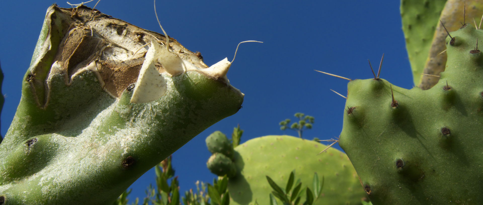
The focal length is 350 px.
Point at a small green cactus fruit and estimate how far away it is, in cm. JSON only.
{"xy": [221, 165], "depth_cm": 56.5}
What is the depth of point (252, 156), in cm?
59.1
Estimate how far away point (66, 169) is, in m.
0.244
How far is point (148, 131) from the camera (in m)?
0.234
